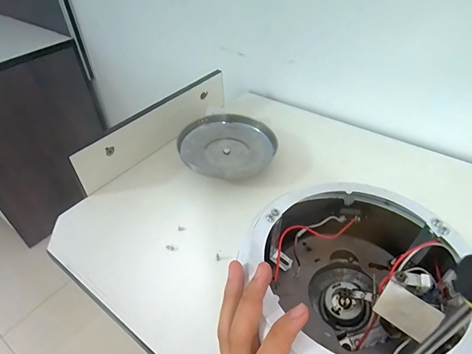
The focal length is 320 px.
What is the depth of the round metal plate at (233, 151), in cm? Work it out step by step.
Endpoints: (177, 138), (274, 154)
True size ≈ 19.4 cm
Size in the image = √((274 - 177)² + (154 - 138)²) = 98 px
Distance from the camera = focal length × true size / size in the image = 320 × 19.4 / 98 = 63.3 cm
